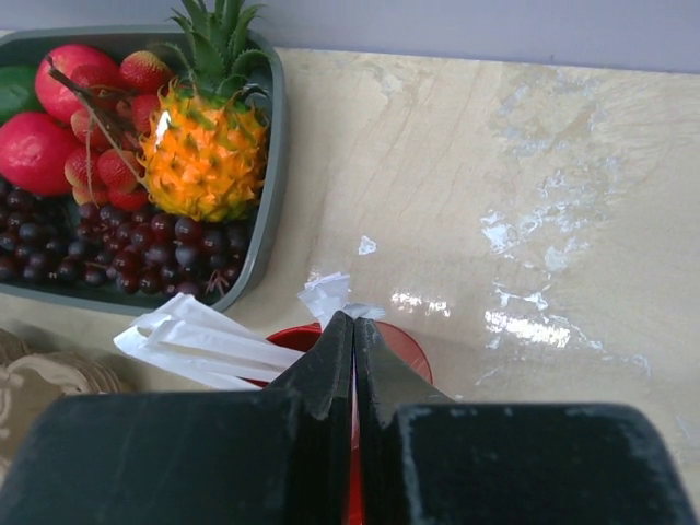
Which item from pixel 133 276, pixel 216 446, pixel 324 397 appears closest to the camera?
pixel 216 446

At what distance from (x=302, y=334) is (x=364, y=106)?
0.827ft

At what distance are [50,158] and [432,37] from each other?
365 millimetres

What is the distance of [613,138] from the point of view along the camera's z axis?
0.343 meters

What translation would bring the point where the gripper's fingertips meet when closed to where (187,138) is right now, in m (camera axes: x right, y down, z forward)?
(-0.123, -0.113, 0.161)

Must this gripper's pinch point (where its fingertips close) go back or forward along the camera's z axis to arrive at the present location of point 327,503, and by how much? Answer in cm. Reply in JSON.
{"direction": "back", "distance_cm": 8.6}

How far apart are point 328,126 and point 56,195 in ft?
0.936

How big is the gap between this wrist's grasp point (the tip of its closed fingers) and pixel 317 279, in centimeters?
24.3

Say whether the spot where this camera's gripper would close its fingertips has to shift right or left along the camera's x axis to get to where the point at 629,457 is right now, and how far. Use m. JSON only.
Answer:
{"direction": "right", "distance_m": 0.021}

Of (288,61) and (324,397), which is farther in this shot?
(288,61)

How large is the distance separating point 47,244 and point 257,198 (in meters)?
0.222

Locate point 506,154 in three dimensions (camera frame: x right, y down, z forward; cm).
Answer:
(12.5, -9.7, 36.2)

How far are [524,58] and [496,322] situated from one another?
225mm

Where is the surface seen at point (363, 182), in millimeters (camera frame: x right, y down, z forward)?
(5, -78, 389)

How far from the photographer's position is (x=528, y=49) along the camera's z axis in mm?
351

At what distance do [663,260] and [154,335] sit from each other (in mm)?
353

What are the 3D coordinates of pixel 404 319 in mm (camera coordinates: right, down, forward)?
(39, 43, 368)

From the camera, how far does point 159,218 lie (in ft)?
1.150

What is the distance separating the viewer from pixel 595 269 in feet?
1.104

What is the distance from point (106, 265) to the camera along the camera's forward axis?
42.2 cm

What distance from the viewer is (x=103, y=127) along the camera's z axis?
1.062ft

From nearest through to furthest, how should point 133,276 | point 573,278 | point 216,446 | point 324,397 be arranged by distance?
point 216,446, point 324,397, point 573,278, point 133,276

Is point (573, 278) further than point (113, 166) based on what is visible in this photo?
No

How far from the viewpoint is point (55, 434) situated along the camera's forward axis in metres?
0.032

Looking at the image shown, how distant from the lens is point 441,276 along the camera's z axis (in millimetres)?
364

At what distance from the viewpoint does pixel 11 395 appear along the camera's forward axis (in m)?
0.371

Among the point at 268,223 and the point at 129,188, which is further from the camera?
the point at 129,188
